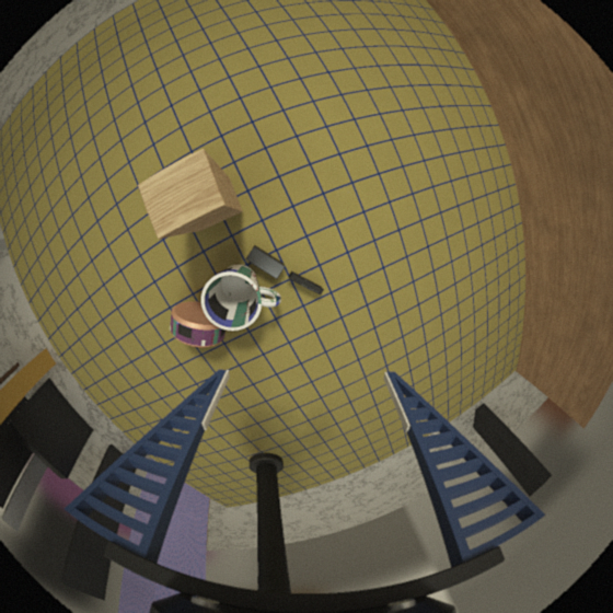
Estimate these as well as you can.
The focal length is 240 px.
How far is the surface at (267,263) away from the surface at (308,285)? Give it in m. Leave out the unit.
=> 0.070
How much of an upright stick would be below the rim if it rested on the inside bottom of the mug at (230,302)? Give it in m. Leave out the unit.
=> 0.084
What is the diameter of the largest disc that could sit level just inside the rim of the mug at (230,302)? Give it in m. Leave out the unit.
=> 0.068
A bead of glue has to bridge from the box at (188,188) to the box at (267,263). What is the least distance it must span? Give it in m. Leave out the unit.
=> 0.053
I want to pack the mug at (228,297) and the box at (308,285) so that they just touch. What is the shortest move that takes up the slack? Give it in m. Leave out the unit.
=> 0.027
